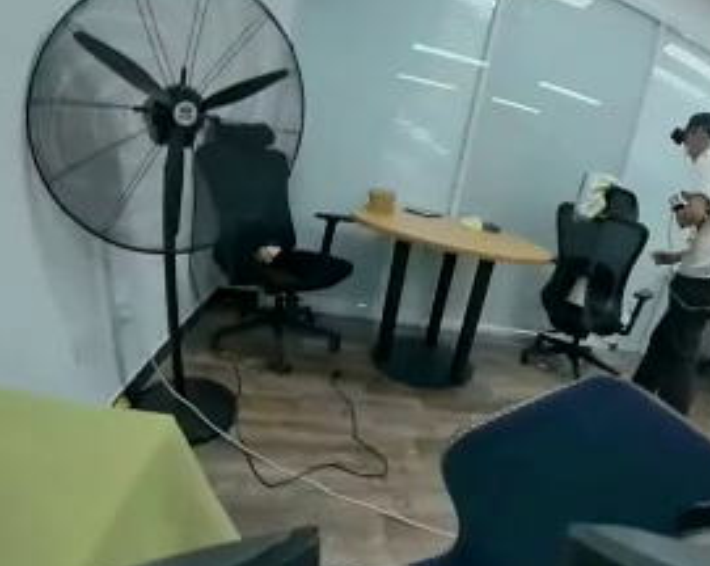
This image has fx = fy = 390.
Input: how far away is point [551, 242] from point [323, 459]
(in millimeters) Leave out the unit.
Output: 2187
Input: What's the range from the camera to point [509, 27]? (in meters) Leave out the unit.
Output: 2.289
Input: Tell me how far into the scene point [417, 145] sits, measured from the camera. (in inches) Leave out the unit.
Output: 99.9
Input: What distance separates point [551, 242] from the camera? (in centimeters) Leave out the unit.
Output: 262.4
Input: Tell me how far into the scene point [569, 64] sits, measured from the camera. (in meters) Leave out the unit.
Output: 2.307
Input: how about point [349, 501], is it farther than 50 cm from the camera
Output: Yes
